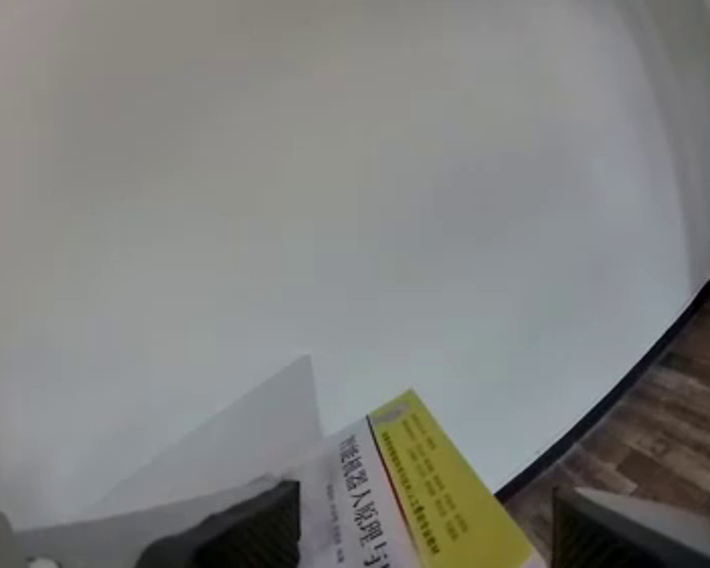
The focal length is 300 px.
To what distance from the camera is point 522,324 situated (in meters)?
0.61

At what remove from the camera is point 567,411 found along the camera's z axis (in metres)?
0.67

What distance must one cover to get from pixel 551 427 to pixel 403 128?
82.2 centimetres

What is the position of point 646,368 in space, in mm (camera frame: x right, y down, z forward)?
(976, 251, 718)

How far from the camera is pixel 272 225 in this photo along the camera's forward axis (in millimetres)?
513

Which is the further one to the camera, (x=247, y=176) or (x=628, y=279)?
(x=628, y=279)

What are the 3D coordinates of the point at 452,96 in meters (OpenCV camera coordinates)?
(0.169, -0.365, 0.536)

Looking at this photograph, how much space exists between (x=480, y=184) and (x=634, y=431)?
0.86 m

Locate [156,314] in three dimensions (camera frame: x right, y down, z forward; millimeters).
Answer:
(-338, 40, 493)

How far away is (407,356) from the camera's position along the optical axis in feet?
1.89

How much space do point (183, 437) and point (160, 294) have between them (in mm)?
268

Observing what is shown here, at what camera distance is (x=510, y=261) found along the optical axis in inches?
23.28

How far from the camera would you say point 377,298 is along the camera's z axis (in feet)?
1.82

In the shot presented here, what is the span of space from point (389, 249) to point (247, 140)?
29.8 centimetres

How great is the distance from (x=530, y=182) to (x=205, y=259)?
638 mm

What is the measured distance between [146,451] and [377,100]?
2.540 feet

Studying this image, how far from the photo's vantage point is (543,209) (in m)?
0.59

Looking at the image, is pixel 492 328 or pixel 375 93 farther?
pixel 492 328

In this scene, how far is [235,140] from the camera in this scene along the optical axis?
1.607ft

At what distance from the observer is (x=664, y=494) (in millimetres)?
418
